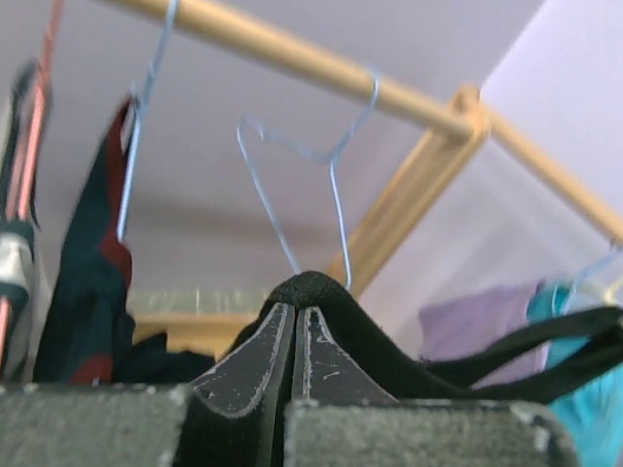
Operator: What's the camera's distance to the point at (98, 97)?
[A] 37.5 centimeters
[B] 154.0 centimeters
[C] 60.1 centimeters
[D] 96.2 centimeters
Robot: [C] 60.1 centimeters
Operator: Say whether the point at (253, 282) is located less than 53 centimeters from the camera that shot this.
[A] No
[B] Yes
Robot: [A] No
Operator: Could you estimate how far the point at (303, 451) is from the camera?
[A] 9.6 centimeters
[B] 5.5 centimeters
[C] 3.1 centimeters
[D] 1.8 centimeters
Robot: [C] 3.1 centimeters
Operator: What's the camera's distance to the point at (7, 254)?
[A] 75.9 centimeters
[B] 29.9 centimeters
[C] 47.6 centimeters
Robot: [B] 29.9 centimeters
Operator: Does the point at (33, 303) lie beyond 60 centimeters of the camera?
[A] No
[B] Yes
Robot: [A] No
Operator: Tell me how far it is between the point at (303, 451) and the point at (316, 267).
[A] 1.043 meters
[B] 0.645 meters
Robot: [A] 1.043 meters
